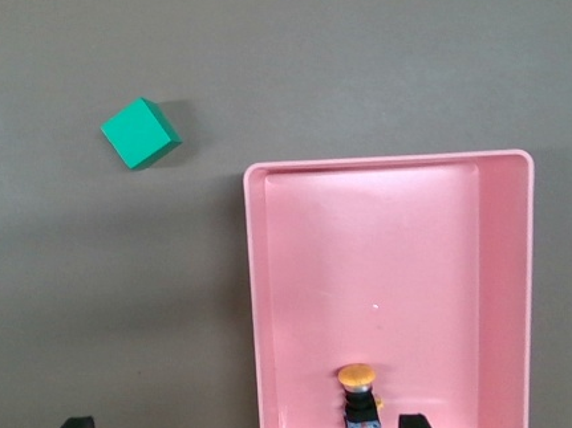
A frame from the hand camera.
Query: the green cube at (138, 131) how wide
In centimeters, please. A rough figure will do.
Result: About 6 cm, judging by the image.
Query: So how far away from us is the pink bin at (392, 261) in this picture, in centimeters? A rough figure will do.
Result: The pink bin at (392, 261) sits about 54 cm away.
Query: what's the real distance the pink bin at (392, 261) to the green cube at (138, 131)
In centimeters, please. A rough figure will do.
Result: The distance is about 28 cm.
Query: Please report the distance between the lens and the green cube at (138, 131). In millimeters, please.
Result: Somewhere near 480 mm.
